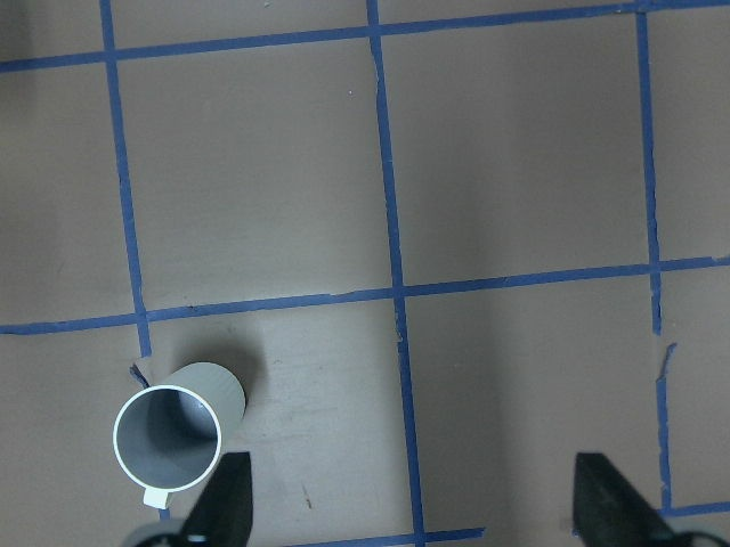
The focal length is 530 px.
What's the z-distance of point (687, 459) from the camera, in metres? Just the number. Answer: 0.504
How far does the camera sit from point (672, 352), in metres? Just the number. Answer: 0.498
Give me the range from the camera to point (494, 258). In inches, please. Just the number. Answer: 19.3
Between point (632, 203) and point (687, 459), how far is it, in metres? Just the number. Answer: 0.251
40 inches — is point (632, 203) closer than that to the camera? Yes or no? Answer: yes
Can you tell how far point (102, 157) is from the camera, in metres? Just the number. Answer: 0.480
